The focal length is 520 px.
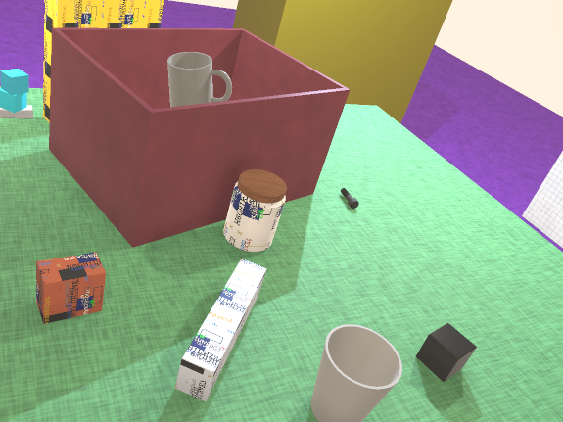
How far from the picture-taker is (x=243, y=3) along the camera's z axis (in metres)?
2.35

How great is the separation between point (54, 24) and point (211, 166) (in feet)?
1.30

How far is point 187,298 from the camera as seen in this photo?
707 millimetres

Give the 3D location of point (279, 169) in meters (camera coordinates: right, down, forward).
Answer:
(-0.004, -0.071, 0.905)

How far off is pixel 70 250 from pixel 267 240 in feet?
0.96

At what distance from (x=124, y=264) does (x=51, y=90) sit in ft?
1.13

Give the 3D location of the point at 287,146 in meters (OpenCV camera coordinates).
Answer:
(0.010, -0.109, 0.881)

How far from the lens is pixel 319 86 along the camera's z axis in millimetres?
948

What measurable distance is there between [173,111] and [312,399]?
39.4cm

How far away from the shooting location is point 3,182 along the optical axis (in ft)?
2.63

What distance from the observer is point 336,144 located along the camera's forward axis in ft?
4.11

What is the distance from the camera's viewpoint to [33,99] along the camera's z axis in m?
1.05

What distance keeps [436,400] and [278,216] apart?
0.33 meters

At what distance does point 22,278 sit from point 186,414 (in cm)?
28.2

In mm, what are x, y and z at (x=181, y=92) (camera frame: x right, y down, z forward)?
(-168, -199, 864)

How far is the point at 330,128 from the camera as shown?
94.1 cm

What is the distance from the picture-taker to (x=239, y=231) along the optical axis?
802mm

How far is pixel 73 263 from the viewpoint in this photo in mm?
609
